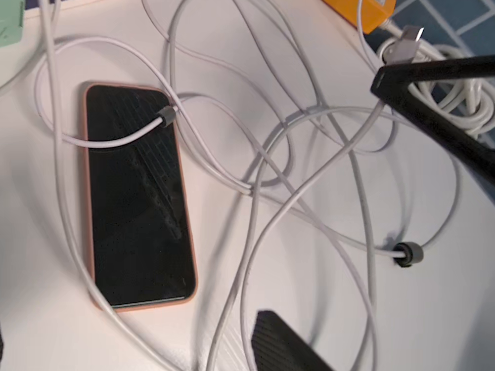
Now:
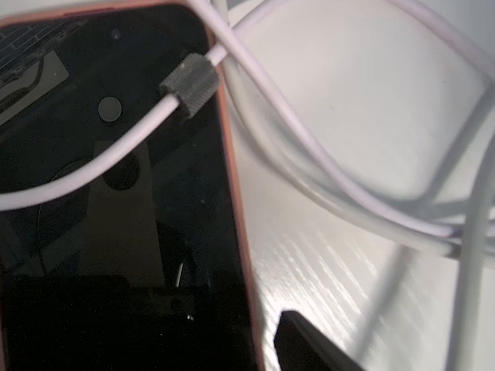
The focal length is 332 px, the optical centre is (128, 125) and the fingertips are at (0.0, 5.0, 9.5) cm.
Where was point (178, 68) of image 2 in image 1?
[162, 109]
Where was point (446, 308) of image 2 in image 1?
[249, 217]
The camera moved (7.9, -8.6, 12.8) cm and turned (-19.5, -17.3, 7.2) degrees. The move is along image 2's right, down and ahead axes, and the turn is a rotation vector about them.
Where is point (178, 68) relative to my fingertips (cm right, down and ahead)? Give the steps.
In image 1: (162, 109)
Lens distortion: small
Without the rotation = (162, 109) rotated by (19.5, 17.3, -7.2) degrees = (268, -30)
Disparity in y = -30 - 68 = -98 px
Pixels from centre = -30 - 125 = -155 px
Depth = (focal length * move down - pixels from centre * move ahead) / disparity = (332 * (-8.6) - (-155) * 12.8) / (-98) = (-2855.2 - (-1984)) / (-98) = -871.2 / (-98) = 8.9 cm
Right of the camera = (x - centre x) * depth / focal length = (178 - 128) * 8.9 / 332 = 1.3 cm
Down from the camera = (y - centre y) * depth / focal length = (68 - 125) * 8.9 / 332 = -1.5 cm
From the fingertips = (right, down, depth) - fingertips = (1.3, -1.5, 8.9) - (0.0, 5.0, 9.5) = (1.3, -6.5, -0.6) cm
Between the fingers? no
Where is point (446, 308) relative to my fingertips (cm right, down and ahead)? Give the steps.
In image 1: (249, 217)
Lens distortion: small
Without the rotation = (249, 217) rotated by (19.5, 17.3, -7.2) degrees = (381, 82)
Disparity in y = 82 - 308 = -226 px
Pixels from centre = 82 - 125 = -43 px
Depth = (focal length * move down - pixels from centre * move ahead) / disparity = (332 * (-8.6) - (-43) * 12.8) / (-226) = (-2855.2 - (-550.4)) / (-226) = -2304.8 / (-226) = 10.2 cm
Right of the camera ~ 9.8 cm
Down from the camera ~ 5.3 cm
From the fingertips = (right, down, depth) - fingertips = (9.8, 5.3, 10.2) - (0.0, 5.0, 9.5) = (9.8, 0.3, 0.7) cm
Between the fingers? no
